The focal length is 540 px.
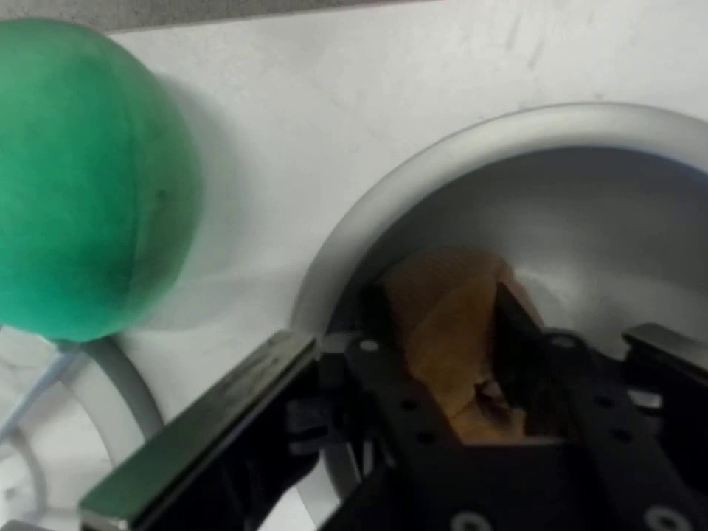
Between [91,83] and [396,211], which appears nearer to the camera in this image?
[91,83]

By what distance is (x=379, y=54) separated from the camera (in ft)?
0.469

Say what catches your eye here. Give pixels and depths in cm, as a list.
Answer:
- green ball (38, 176): 9.5 cm
- orange-brown plushy (450, 324): 14.0 cm
- sink (595, 121): 13.9 cm

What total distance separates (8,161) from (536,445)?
10.5 centimetres

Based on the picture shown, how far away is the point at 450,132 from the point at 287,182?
1.82 inches

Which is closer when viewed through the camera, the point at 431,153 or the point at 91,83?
the point at 91,83

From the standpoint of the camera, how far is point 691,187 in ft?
0.476

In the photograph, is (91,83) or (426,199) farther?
(426,199)

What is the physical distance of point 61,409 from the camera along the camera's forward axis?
0.156 metres

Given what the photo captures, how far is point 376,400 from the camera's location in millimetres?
102

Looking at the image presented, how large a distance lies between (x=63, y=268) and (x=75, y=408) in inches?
2.86

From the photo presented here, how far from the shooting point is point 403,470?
0.280 feet

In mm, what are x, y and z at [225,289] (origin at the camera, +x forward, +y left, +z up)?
(155, 37, -7)

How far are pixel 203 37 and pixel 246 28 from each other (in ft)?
0.039

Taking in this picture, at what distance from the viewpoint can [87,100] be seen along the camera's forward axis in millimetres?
100

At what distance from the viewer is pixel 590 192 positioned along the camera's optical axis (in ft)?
0.485

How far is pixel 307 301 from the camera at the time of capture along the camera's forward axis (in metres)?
0.152

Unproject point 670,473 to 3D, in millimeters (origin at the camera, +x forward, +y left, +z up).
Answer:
(80, -46, -30)
